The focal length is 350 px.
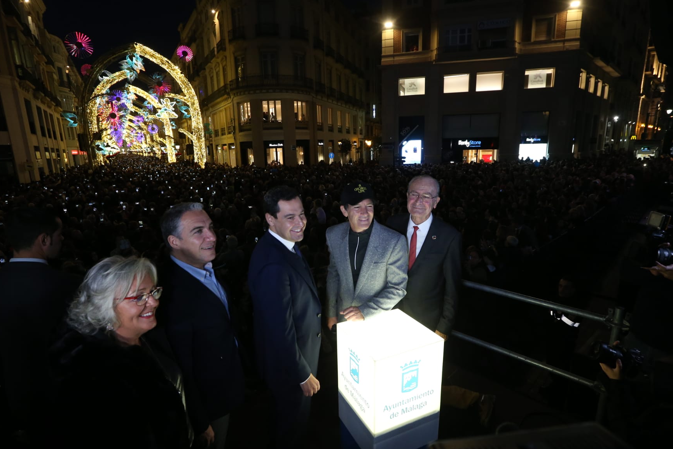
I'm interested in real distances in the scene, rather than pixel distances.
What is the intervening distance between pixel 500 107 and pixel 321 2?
23.4 metres

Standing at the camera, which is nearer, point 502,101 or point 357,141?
point 502,101

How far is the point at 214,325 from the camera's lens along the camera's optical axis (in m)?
2.50

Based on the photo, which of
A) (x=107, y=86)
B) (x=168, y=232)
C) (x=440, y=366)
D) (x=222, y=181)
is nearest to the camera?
(x=440, y=366)

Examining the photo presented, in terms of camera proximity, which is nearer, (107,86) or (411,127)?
(107,86)

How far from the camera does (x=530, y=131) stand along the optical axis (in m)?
31.6

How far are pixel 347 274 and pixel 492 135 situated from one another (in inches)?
1316

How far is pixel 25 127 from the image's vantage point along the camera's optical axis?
26.0 metres

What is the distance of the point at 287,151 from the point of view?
36981 mm

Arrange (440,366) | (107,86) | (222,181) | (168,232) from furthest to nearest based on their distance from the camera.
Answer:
(107,86)
(222,181)
(168,232)
(440,366)

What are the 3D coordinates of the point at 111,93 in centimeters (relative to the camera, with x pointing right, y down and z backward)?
(-1999, -1161, -3073)

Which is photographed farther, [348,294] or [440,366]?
[348,294]

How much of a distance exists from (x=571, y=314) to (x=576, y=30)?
115 ft

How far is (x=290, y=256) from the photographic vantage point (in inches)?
109

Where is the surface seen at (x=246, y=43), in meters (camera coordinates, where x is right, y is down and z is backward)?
(-8.95, -17.90, -34.69)

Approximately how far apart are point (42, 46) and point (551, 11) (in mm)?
50488

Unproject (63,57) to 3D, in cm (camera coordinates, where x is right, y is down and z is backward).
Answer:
(-4106, -2513, -5217)

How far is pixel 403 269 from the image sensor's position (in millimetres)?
3203

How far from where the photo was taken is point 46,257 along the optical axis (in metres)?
2.70

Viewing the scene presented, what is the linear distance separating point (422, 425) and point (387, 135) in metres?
33.7

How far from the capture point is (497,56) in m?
30.0

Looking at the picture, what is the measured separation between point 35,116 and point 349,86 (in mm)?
35258

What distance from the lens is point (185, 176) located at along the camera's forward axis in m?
19.8
